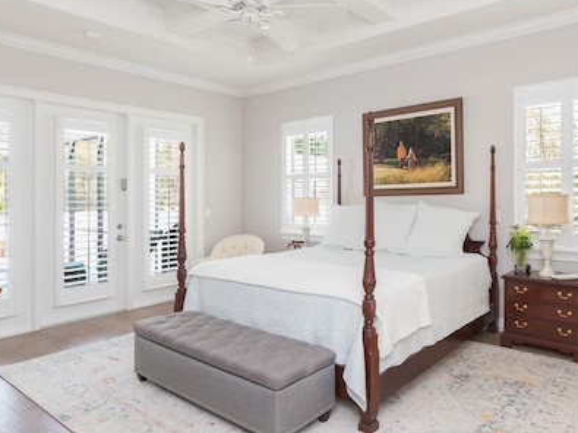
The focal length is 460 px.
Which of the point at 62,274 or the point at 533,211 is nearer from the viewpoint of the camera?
the point at 533,211

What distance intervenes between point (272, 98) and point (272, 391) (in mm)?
4700

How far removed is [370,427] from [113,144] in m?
4.30

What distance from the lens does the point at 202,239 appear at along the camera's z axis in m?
6.39

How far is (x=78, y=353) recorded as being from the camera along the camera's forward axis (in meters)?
4.25

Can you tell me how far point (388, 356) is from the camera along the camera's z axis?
9.26 feet

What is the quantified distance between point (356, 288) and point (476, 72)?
2.75m

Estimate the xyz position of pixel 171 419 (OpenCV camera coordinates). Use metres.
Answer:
(-0.69, 1.21, 2.98)

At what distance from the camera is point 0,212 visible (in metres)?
4.75

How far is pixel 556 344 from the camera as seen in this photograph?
3.55 meters

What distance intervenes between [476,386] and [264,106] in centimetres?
467

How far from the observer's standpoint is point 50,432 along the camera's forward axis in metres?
2.93

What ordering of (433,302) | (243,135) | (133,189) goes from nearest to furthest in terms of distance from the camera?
(433,302) < (133,189) < (243,135)

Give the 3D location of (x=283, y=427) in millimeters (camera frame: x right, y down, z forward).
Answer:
(-18, 1102, 2525)

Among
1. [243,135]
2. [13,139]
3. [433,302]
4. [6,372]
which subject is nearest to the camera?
[433,302]

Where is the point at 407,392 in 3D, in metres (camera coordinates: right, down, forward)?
(0.81, 1.19, 3.14)

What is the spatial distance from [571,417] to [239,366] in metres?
1.99

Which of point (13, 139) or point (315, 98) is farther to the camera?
point (315, 98)

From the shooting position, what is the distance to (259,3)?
9.89 feet

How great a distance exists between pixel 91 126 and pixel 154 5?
5.13 feet

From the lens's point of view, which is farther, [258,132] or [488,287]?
[258,132]

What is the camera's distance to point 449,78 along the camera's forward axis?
14.8ft

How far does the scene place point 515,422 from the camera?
2675mm
